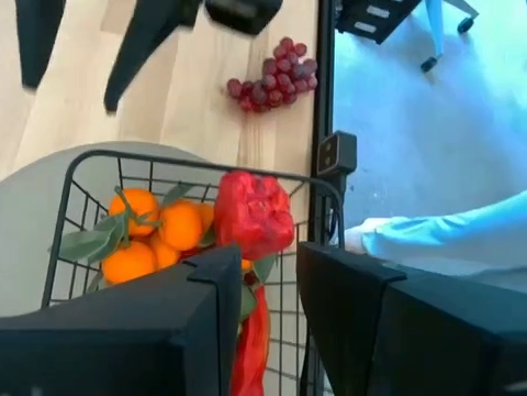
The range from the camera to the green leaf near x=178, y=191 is 31 cm.
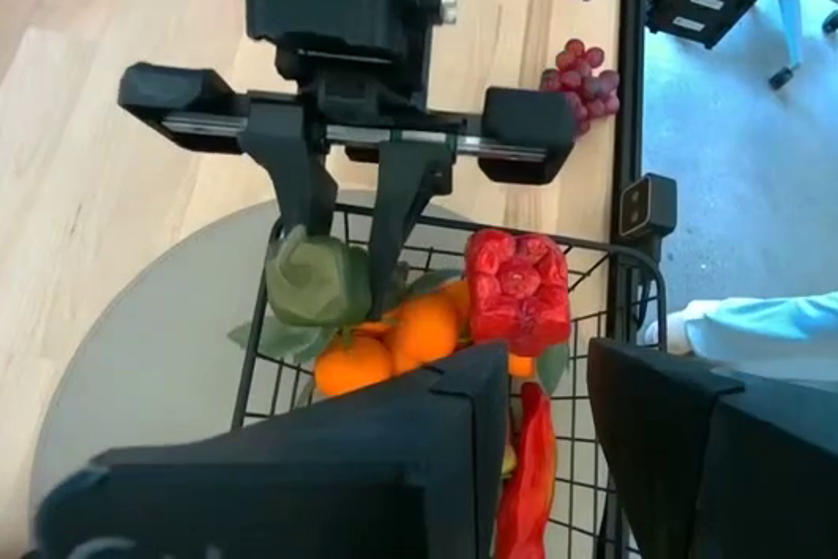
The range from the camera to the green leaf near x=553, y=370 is 37 cm.
